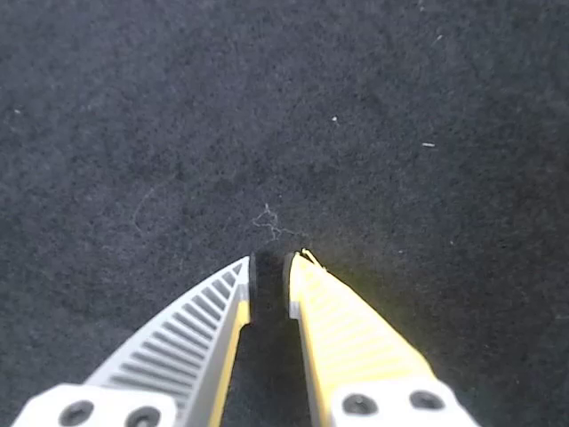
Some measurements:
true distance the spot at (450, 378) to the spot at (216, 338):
0.08 metres
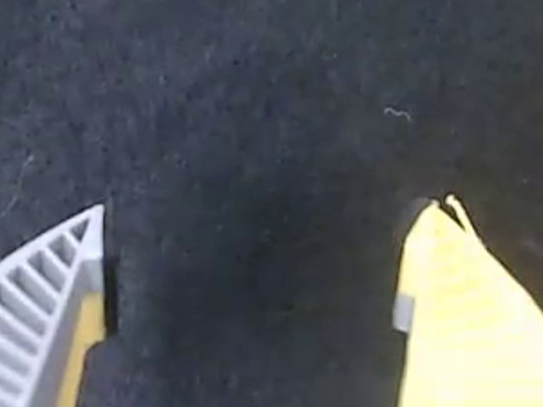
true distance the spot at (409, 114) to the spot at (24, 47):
0.07 metres
